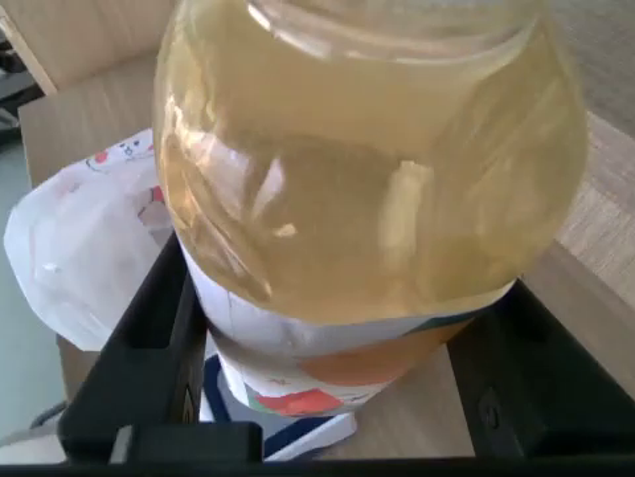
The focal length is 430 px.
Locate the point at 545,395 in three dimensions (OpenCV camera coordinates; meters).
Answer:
(0.036, 0.025, 0.072)

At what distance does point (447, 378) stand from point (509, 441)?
1.005ft

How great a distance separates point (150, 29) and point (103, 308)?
0.497m

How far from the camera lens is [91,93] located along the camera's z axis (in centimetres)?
66.0

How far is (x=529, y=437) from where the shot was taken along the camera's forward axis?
0.071 meters

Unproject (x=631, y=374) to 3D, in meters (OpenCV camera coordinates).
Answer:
(0.245, 0.106, 0.360)

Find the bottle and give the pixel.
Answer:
(373, 199)

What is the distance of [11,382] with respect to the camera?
1.122 metres

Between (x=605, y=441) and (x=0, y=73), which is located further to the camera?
(x=0, y=73)

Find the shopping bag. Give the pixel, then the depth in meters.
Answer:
(89, 252), 0.373 meters

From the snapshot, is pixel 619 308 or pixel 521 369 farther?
pixel 619 308

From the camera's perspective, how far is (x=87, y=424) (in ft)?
0.205

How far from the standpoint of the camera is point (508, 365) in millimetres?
79

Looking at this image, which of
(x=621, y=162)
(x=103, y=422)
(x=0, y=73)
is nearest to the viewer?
(x=103, y=422)

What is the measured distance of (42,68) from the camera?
0.631 metres

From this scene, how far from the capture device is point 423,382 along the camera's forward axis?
364 mm

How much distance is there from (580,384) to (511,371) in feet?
0.033

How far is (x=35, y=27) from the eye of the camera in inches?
23.22

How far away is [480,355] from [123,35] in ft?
2.410
